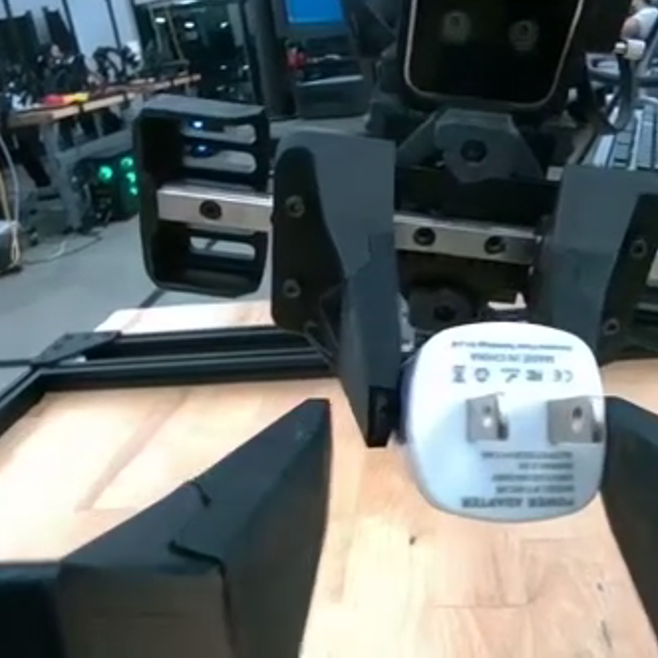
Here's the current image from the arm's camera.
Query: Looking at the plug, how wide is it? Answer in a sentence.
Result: That'd be about 30 millimeters.
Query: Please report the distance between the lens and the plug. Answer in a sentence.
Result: I'd estimate 95 millimeters.
